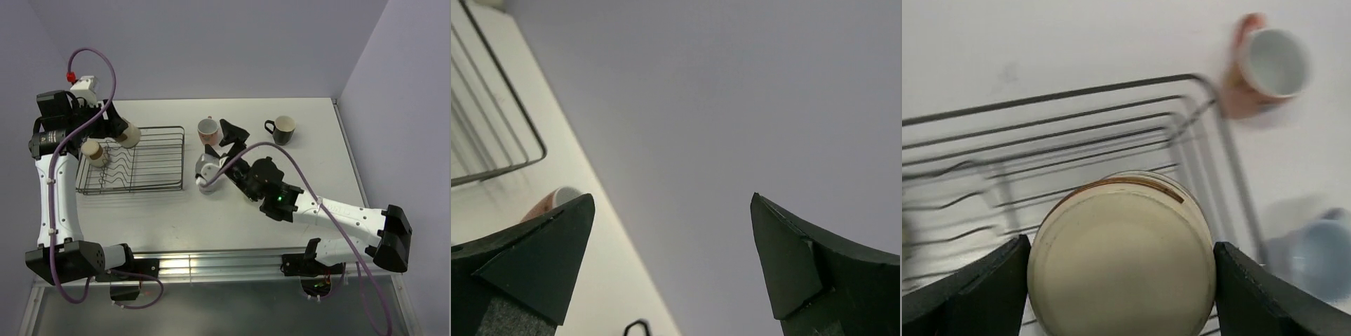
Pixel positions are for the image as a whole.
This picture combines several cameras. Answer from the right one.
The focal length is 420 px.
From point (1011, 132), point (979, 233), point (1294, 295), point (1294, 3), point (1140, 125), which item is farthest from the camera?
point (1294, 3)

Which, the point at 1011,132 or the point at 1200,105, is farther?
the point at 1200,105

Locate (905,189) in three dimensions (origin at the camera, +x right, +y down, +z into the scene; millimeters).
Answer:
(-227, 23, 431)

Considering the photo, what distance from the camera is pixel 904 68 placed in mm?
463

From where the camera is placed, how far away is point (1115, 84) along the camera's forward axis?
1.671 ft

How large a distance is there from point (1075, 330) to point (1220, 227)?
381 mm

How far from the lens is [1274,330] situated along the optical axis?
0.079 m

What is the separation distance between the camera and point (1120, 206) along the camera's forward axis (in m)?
0.127

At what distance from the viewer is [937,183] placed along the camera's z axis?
439 mm

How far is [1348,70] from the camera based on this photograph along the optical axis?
58.9cm

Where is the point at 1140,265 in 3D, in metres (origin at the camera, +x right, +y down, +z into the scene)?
(0.004, 0.031, 0.128)

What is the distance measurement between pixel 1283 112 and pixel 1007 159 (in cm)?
35.5

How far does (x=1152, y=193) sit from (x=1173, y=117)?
395 mm

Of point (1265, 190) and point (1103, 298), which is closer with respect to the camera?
point (1103, 298)

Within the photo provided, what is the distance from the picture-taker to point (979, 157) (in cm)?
45.4

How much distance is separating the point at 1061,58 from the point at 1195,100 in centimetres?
17.2

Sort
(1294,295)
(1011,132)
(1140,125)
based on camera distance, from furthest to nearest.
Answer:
(1140,125), (1011,132), (1294,295)

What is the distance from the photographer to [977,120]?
46.4cm

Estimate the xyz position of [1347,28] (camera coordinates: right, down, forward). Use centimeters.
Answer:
(32.2, -20.5, 60.7)

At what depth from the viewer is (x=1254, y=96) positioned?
1.454ft

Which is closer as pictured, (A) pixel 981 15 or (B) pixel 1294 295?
(B) pixel 1294 295

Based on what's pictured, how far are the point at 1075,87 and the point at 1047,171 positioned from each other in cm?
10.8

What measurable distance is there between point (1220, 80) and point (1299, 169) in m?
0.154
